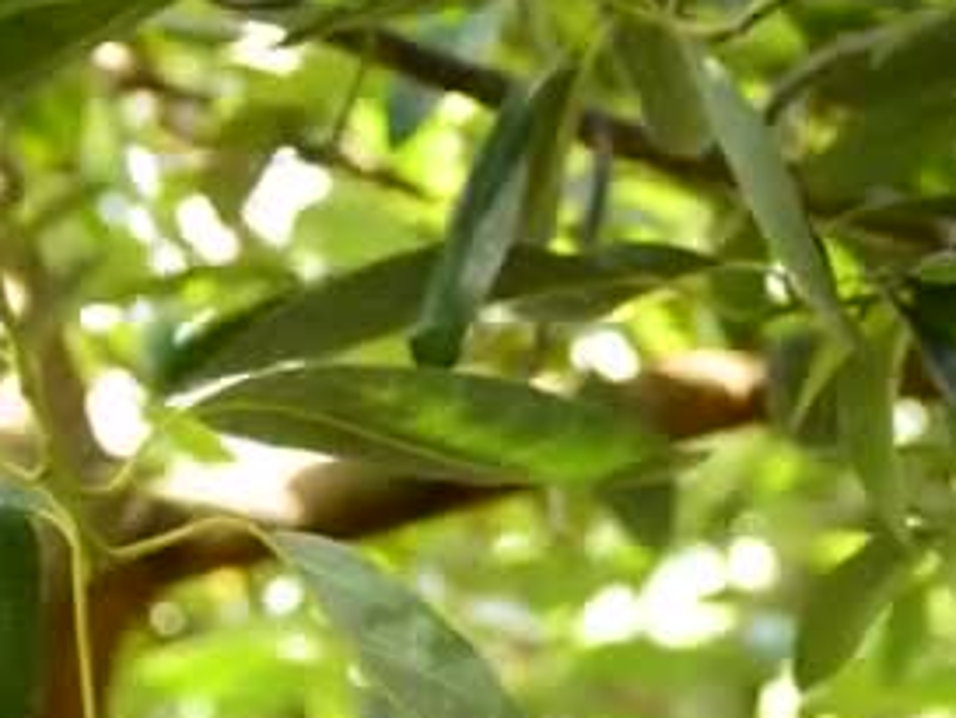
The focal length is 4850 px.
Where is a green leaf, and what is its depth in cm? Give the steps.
Pixel: (400, 295)
Opposite edges: (183, 344), (702, 253)
Size in pixels = sqrt((702 - 183)^2 + (344 - 253)^2) = 527 px
Actual size: about 19.8 cm
Distance from the camera = focal length * actual size / size in pixels = 4850 * 19.8 / 527 = 182.2 cm
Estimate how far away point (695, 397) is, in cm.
238.5
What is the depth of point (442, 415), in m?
1.57
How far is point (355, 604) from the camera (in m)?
1.52
